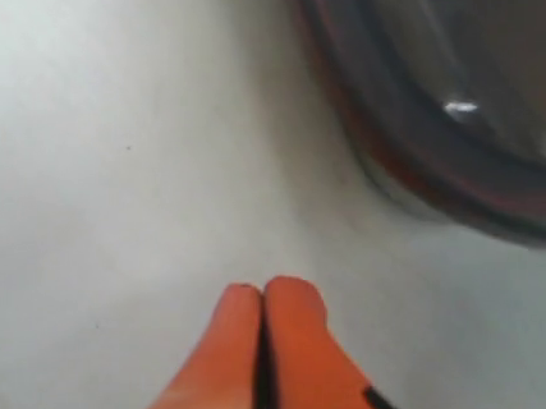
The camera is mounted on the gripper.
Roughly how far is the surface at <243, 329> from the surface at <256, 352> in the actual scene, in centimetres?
Around 0.5 cm.
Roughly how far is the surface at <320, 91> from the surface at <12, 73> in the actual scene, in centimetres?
Around 8.1 cm.
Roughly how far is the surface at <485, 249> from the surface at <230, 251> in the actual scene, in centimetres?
Around 7.2 cm.
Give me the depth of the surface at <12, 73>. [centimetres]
Around 15.3 cm.
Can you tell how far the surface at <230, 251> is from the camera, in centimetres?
Around 15.8 cm.
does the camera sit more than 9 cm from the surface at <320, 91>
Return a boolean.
True
